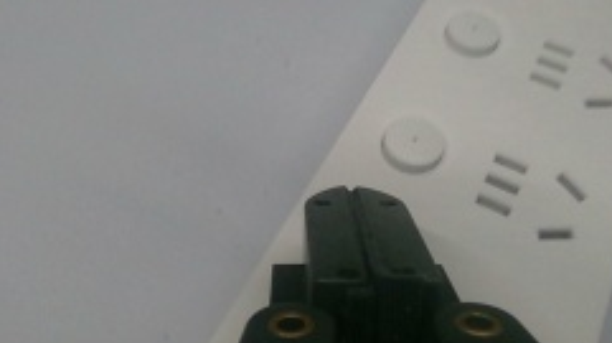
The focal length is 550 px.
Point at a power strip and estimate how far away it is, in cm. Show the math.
Position in the image: (501, 130)
Opposite edges: (348, 123), (611, 286)
Size in pixels = √((611 − 348)² + (286 − 123)²) = 309 px
Real size ≈ 7.0 cm
Distance from the camera = focal length × real size ÷ size in pixels = 550 × 7.0 ÷ 309 = 12.5 cm
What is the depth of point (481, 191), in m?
0.128
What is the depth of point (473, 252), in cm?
12.0
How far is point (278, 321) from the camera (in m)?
0.074
